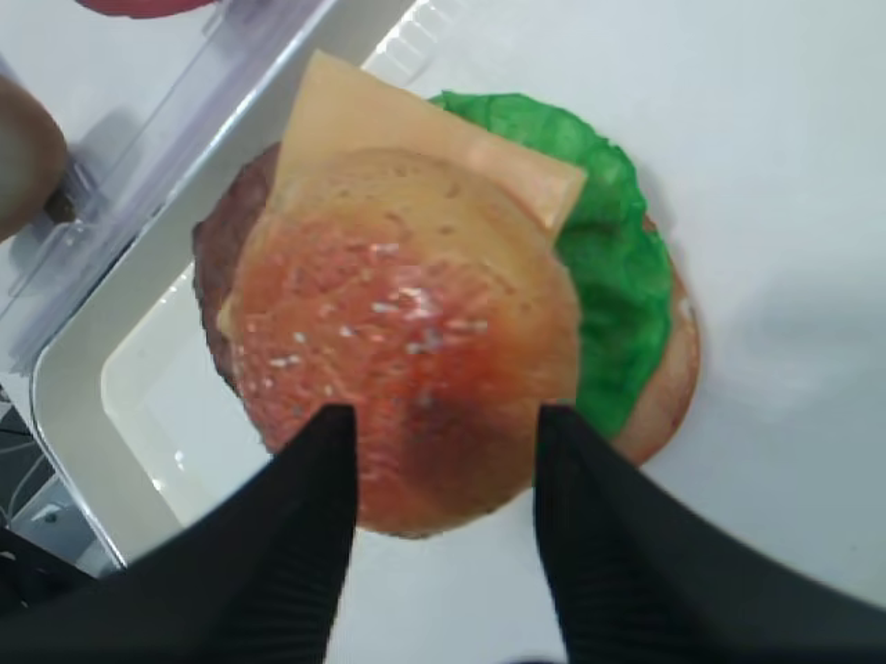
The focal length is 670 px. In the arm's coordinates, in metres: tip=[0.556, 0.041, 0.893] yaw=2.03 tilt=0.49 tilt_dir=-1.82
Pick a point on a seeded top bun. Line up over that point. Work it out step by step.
Seeded top bun: pixel (409, 381)
Going straight down, the gripper lands at: (455, 442)
Gap right in the image ≈ -0.009 m
Gap up in the image ≈ 0.012 m
Image right, in the arm's axes = (cos(yaw), sin(yaw)) = (cos(2.03), sin(2.03)) = (-0.443, 0.896)
Image up, in the arm's axes = (-sin(yaw), cos(yaw)) = (-0.896, -0.443)
Move = gap right × image right + gap up × image up = -0.009 × (-0.443, 0.896) + 0.012 × (-0.896, -0.443) = (-0.007, -0.013) m
Target = tip + move = (0.556, 0.041) + (-0.007, -0.013) = (0.549, 0.028) m
Length of the move = √((-0.007)² + (-0.013)²) = 0.015 m
Lined up before the move (within 0.02 m)? 0.015 < 0.02, so yes
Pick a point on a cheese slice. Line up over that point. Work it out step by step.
Cheese slice: pixel (367, 116)
Going straight down, the gripper lands at: (455, 442)
Gap right in the image ≈ -0.040 m
Gap up in the image ≈ 0.072 m
Image right, in the arm's axes = (cos(yaw), sin(yaw)) = (cos(2.03), sin(2.03)) = (-0.443, 0.896)
Image up, in the arm's axes = (-sin(yaw), cos(yaw)) = (-0.896, -0.443)
Move = gap right × image right + gap up × image up = -0.040 × (-0.443, 0.896) + 0.072 × (-0.896, -0.443) = (-0.047, -0.068) m
Target = tip + move = (0.556, 0.041) + (-0.047, -0.068) = (0.509, -0.027) m
Length of the move = √((-0.047)² + (-0.068)²) = 0.083 m
Lined up before the move (within 0.02 m)? 0.083 ≥ 0.02, so no
